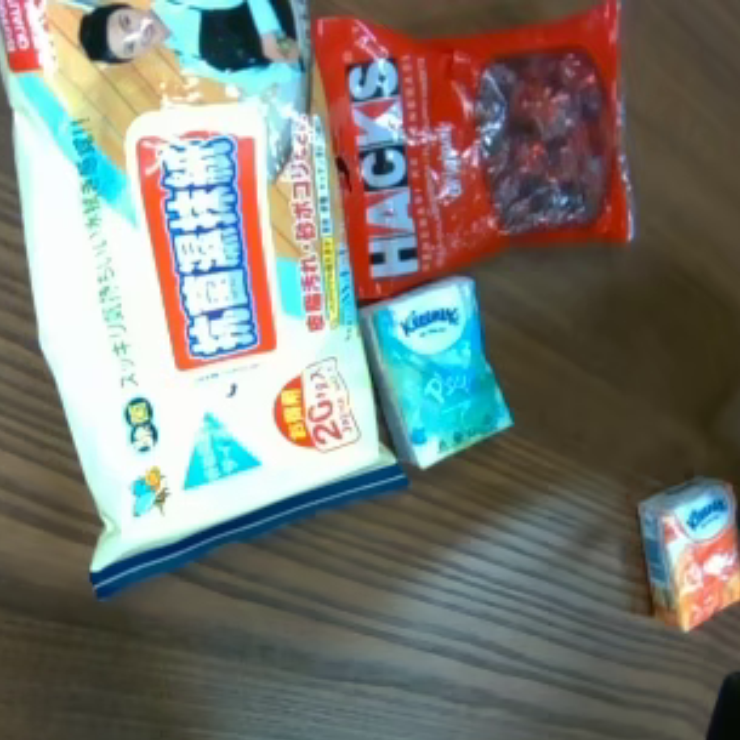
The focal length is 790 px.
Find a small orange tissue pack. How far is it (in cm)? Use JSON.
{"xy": [690, 513], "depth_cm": 42.9}
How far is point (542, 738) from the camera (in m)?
0.428
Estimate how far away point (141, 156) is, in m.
0.264
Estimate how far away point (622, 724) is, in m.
0.454
